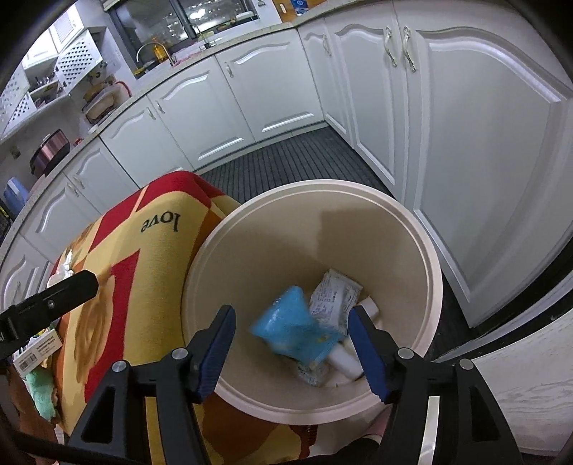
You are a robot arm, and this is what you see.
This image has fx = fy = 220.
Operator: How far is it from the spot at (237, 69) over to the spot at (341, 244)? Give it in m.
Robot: 1.188m
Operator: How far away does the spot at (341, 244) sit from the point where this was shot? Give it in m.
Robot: 0.324m
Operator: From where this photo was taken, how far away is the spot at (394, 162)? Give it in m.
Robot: 0.602m
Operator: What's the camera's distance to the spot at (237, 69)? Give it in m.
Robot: 0.869m
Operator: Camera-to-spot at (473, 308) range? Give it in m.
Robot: 0.384m
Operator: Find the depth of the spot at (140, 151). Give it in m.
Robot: 1.102m
